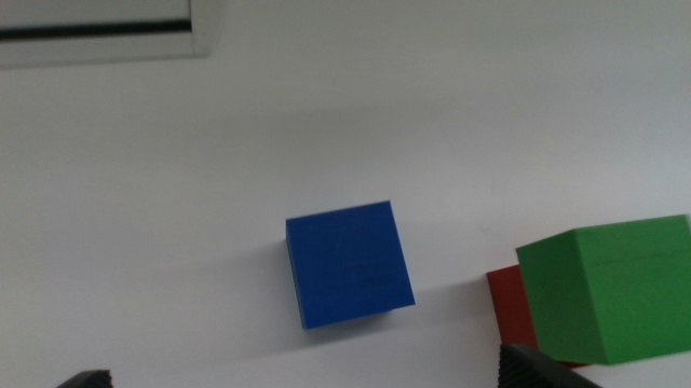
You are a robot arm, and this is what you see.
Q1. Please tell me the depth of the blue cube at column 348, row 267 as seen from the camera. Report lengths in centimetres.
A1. 21.6

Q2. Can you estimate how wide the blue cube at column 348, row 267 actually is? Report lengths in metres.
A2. 0.049

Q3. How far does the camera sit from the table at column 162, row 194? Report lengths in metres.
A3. 0.272

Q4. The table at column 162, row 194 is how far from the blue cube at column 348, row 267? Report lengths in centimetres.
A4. 12.2

